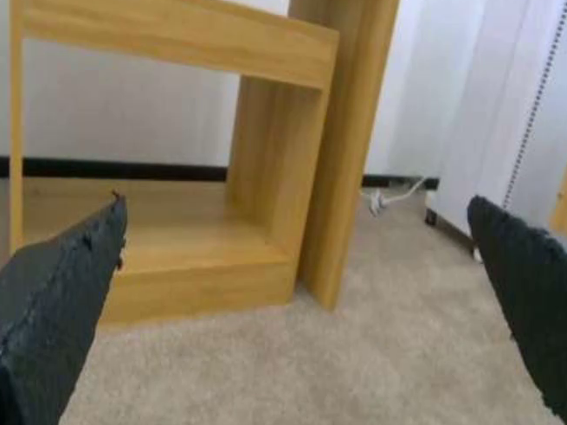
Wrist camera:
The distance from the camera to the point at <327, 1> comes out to 0.974 metres.
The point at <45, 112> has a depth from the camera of 1.155 metres.
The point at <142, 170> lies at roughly 1.332 metres from the camera.
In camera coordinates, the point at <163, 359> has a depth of 0.749 metres.
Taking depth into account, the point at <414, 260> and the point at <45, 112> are 1.153 metres apart.
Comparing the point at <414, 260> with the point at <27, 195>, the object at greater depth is the point at <414, 260>.
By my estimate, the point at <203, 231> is 0.969 metres from the camera.
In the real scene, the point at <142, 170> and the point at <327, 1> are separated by 0.710 metres, point to point.
